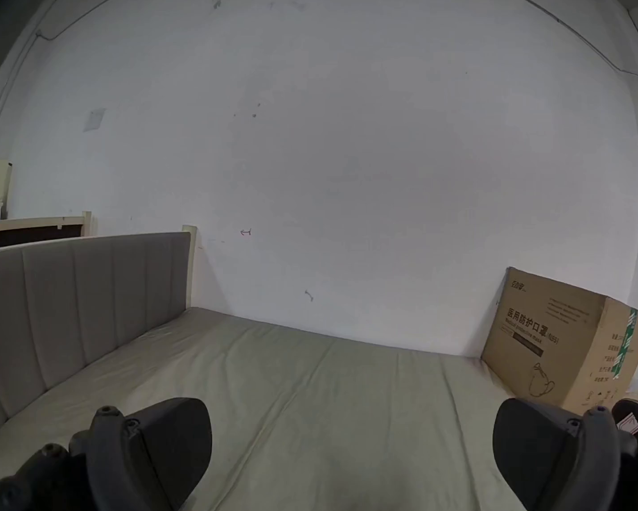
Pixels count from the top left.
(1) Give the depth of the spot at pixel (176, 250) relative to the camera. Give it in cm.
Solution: 100.1 cm
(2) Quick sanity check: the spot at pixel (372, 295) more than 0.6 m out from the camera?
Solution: yes
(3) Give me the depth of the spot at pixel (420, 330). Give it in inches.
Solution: 43.0 in
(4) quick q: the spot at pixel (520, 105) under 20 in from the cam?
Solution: no
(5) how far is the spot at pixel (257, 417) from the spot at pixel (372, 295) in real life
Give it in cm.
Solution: 73.0 cm
